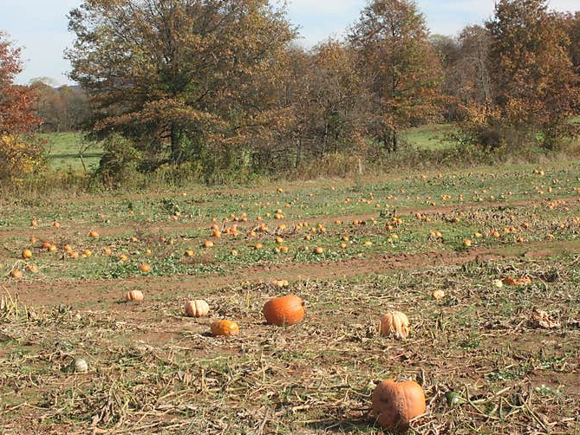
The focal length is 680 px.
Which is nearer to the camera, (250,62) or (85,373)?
(85,373)

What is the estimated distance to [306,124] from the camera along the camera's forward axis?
78.9 ft

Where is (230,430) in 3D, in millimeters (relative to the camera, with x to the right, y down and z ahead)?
(-319, 1135, 3586)

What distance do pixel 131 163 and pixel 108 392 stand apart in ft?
50.8

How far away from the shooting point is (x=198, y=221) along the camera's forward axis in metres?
12.6

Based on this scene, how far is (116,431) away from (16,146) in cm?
1701

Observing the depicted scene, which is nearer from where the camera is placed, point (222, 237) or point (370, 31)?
point (222, 237)

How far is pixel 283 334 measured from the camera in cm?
529

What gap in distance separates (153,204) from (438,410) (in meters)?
11.8

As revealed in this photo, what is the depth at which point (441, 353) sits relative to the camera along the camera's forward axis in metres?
4.76

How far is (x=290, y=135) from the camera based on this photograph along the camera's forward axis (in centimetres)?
2326

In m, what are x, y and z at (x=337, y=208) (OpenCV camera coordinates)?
(0.98, -0.19, 13.93)

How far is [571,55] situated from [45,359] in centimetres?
5879

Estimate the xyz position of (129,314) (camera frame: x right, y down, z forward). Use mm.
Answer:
(-1441, 868, 6040)

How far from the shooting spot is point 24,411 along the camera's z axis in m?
3.87

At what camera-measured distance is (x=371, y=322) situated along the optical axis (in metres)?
5.44

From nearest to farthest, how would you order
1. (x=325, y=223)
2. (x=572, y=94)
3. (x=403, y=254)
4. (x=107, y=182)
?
(x=403, y=254), (x=325, y=223), (x=107, y=182), (x=572, y=94)

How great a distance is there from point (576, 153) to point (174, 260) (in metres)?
22.8

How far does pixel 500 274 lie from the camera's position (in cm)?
731

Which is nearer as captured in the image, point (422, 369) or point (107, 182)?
point (422, 369)

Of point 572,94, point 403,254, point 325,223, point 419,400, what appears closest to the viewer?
point 419,400

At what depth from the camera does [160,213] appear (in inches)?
536

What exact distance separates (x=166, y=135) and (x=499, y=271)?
1557 centimetres
